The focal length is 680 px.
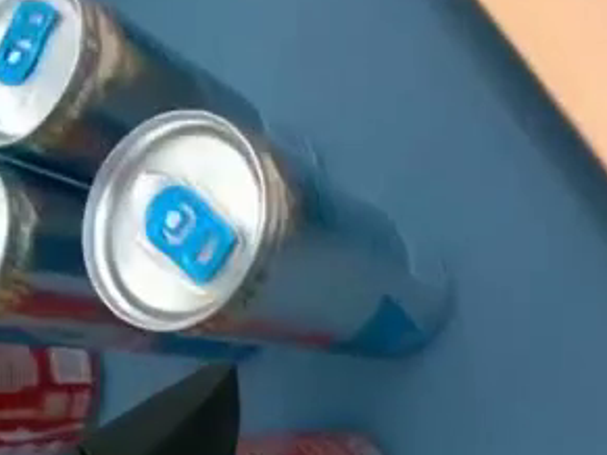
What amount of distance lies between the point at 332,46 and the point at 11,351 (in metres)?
0.187

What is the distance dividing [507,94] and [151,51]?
13.4 centimetres

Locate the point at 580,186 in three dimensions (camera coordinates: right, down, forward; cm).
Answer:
(10.2, -1.5, 23.9)

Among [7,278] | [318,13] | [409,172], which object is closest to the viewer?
[7,278]

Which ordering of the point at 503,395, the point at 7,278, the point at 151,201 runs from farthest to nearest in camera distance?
the point at 503,395 → the point at 7,278 → the point at 151,201

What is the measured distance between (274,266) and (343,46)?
178 mm

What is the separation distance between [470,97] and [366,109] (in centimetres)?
4.6

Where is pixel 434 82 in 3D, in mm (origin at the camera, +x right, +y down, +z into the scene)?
(55, -60, 279)

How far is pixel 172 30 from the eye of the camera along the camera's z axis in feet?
1.182

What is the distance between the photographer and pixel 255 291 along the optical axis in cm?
15.2

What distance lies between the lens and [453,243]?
0.854 feet

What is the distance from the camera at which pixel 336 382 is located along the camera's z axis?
10.70 inches

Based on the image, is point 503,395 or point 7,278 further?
point 503,395

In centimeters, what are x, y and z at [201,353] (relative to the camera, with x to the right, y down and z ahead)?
(-4.1, 5.2, 28.3)

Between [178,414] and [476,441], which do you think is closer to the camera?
[178,414]

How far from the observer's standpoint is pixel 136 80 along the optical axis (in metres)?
0.204

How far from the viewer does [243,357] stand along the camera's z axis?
0.296 metres

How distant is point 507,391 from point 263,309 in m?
0.120

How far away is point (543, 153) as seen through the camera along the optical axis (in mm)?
249

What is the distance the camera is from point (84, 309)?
0.209 metres

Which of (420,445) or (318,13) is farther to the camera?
(318,13)

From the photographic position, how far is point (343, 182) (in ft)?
0.957
